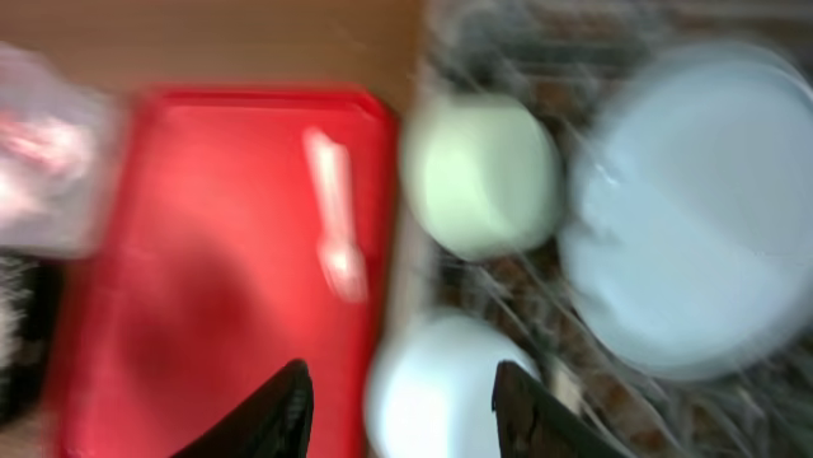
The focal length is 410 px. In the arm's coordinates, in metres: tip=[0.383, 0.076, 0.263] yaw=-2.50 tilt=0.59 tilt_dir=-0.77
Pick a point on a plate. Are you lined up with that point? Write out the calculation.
Plate: at (692, 202)
Spot straight below the gripper: (433, 322)
Gap right in the image ≈ 0.159 m
Gap up in the image ≈ 0.074 m
Image right, in the arm's axes = (cos(yaw), sin(yaw)) = (cos(-2.50), sin(-2.50)) = (-0.801, -0.598)
Image up, in the arm's axes = (-sin(yaw), cos(yaw)) = (0.598, -0.801)
Move = gap right × image right + gap up × image up = 0.159 × (-0.801, -0.598) + 0.074 × (0.598, -0.801) = (-0.083, -0.154) m
New position = tip + move = (0.383, 0.076) + (-0.083, -0.154) = (0.300, -0.078) m
Length of the move = √((-0.083)² + (-0.154)²) = 0.175 m
Lined up (within 0.02 m)? 0.175 ≥ 0.02, so no
